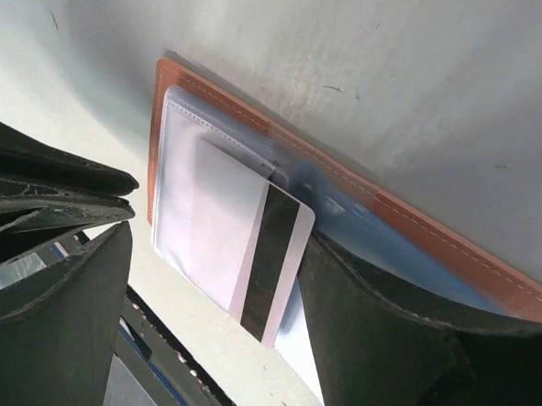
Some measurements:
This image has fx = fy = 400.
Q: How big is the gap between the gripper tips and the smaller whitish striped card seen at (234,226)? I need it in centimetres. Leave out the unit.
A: 1.5
